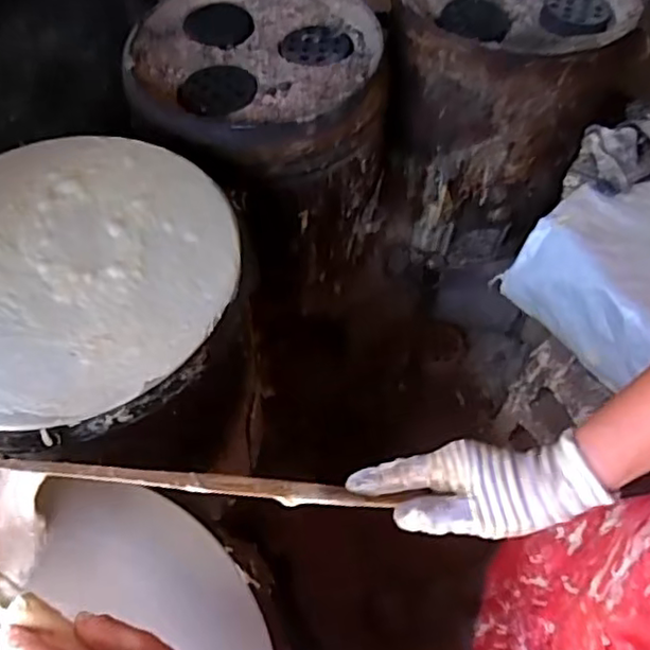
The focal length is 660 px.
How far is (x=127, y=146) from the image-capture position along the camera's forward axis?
761mm

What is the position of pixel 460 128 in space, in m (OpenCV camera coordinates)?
(0.213, -0.310, 1.025)

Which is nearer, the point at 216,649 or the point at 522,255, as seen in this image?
the point at 216,649

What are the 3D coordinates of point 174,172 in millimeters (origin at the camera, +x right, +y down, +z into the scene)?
(-171, -174, 732)

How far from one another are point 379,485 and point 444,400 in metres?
1.086

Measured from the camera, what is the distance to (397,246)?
4.344 feet

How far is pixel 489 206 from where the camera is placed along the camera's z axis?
3.799ft

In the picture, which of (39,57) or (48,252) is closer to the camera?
(48,252)

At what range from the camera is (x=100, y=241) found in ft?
2.201

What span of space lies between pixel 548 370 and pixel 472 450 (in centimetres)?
71.2

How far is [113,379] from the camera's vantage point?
0.598 metres

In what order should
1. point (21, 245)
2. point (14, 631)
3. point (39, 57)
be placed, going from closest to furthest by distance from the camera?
point (14, 631) → point (21, 245) → point (39, 57)

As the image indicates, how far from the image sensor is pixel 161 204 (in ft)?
2.310

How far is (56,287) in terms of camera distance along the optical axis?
64.2cm

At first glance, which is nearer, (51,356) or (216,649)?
(216,649)

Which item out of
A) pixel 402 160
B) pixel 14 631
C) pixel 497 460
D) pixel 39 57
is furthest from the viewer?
pixel 402 160

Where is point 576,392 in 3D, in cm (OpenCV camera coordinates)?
(41.4, 10.9, 111.9)

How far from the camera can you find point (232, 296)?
649 millimetres

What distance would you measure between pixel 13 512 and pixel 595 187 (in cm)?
92.7

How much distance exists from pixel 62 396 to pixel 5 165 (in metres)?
0.318

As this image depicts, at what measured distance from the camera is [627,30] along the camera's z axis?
95.7cm

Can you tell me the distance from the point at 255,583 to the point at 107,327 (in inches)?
10.50

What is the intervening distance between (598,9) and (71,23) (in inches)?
32.99
